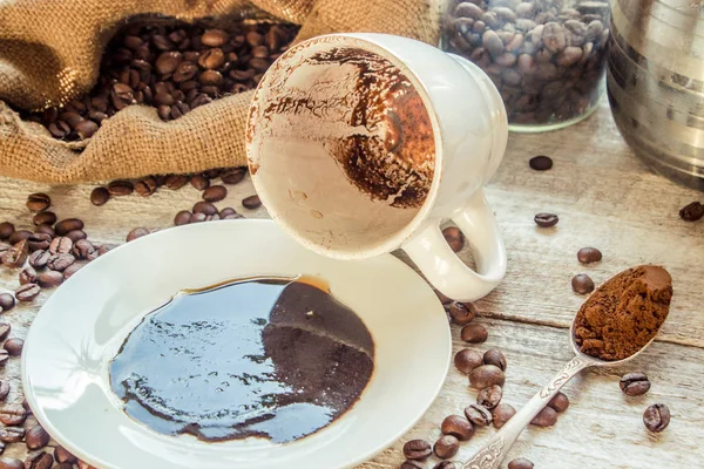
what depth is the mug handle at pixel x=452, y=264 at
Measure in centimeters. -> The depth is 45.1 centimeters.
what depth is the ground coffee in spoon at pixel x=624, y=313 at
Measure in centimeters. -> The depth is 45.7 centimeters.
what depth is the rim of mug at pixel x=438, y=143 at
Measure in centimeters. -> The depth is 42.3 centimeters.
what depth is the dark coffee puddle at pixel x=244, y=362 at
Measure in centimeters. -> The depth is 44.9 centimeters.
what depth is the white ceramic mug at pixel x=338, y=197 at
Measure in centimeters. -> The depth is 47.5 centimeters.
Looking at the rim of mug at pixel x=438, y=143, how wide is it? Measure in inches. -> 2.6 inches or so.
